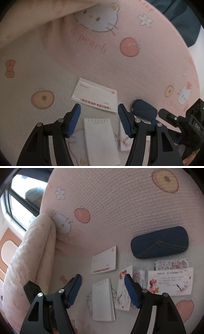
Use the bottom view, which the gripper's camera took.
Question: From the camera's point of view, is the point at x=70, y=296 or the point at x=68, y=224 farther away?
Answer: point at x=68, y=224

Question: what is distance of the pink cartoon-print bedspread at pixel x=114, y=206 to the camera
(Unit: inches) Digits only.
Answer: 6.8

Question: Give the depth of the white spiral notepad at pixel x=102, y=300 relative to the camera. (Unit: inches) Digits only.
Answer: 8.3

Question: Depth-wise, how much farther is the flowered card at pixel x=123, y=290 than the point at x=124, y=199 in inches? Digits only.
Answer: 1.6

Question: How far is the white envelope at pixel x=104, y=261 from me, looking through this camera in inches? Digits only.
Answer: 11.8

